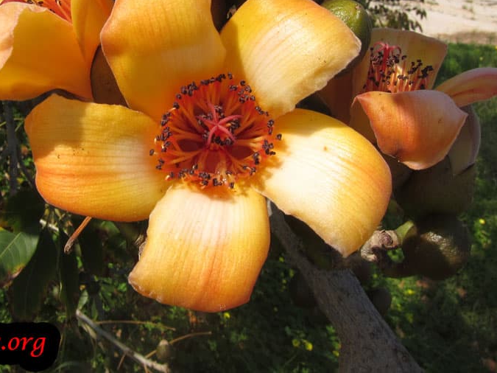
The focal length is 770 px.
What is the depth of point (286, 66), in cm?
22.9
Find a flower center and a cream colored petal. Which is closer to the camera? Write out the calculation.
Flower center: at (213, 134), depth ≈ 25.3 cm
Cream colored petal: at (163, 34), depth ≈ 22.6 cm
Comparison: 22.6 < 25.3
Closer to the camera: cream colored petal
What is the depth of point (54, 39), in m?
0.23
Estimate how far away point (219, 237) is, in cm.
21.8
